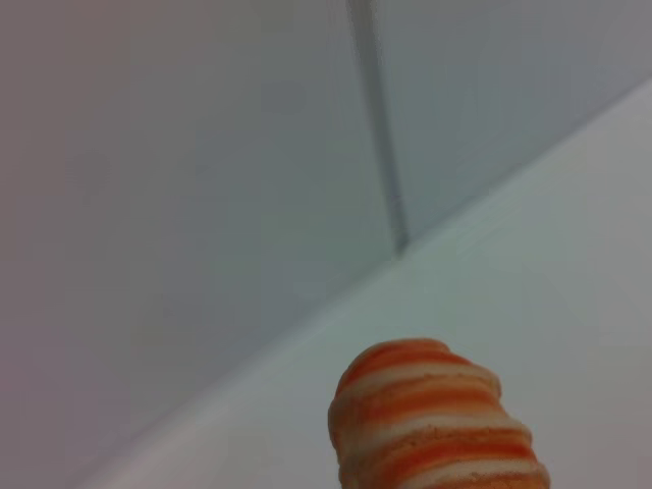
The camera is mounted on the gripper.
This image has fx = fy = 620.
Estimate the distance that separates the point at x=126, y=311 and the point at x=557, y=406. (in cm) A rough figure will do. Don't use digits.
Twenty-three centimetres.
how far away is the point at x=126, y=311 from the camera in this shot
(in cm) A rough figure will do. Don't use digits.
Thirty-two centimetres.
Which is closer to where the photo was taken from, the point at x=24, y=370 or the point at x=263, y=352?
The point at x=24, y=370.
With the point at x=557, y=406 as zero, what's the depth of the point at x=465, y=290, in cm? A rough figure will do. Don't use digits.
Seven centimetres.
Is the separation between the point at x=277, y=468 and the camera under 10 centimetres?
No.
